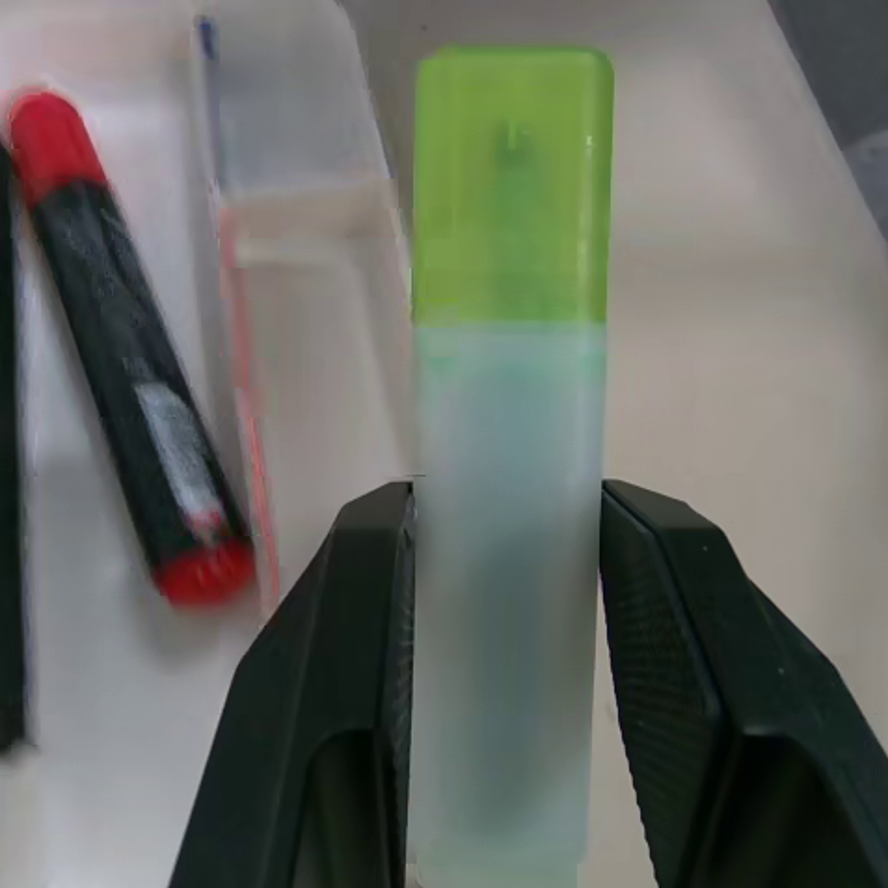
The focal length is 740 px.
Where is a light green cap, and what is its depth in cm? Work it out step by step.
Position in the image: (514, 120)
Edges: (510, 320), (515, 49)
Apparent size = √((515 - 510)² + (320 - 49)²) = 271 px
Physical size ≈ 3.4 cm
Depth = focal length · physical size / apparent size = 740 · 3.4 / 271 = 9.3 cm
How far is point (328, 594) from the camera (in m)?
0.070
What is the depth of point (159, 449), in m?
0.145
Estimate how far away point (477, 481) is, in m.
0.090
